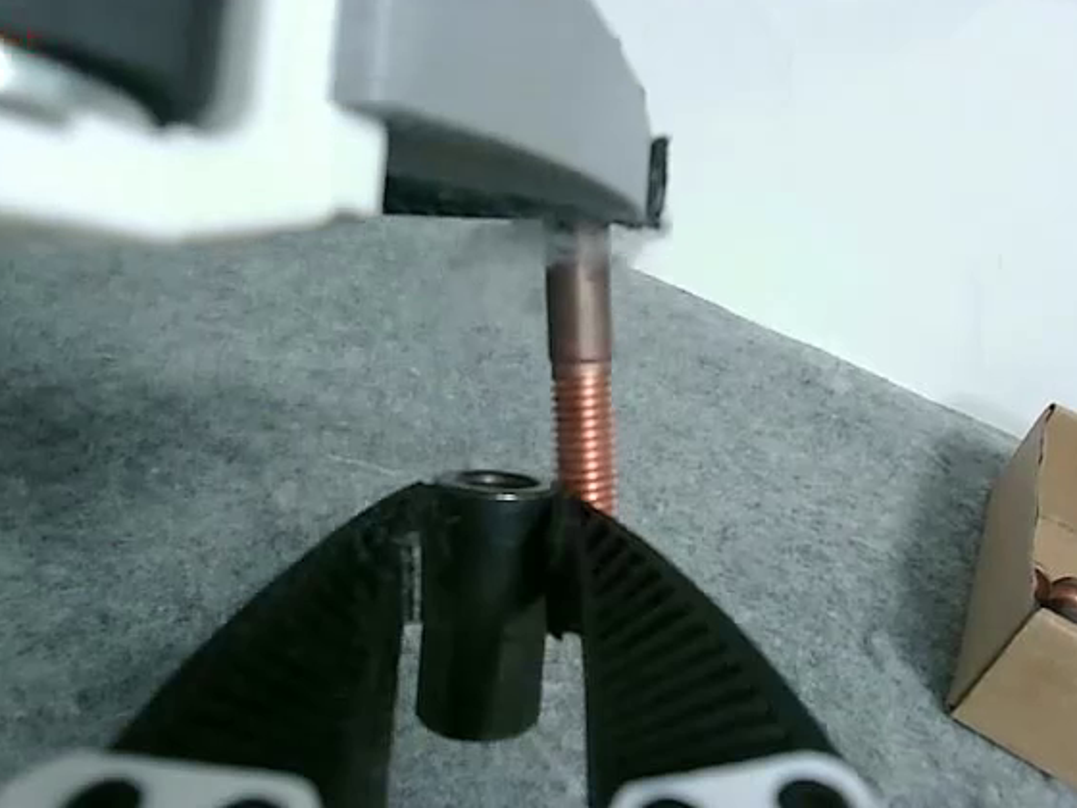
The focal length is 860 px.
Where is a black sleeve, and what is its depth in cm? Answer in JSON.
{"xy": [481, 637], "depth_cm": 11.1}
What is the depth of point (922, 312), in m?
0.438
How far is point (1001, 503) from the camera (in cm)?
35.9
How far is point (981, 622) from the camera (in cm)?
29.7
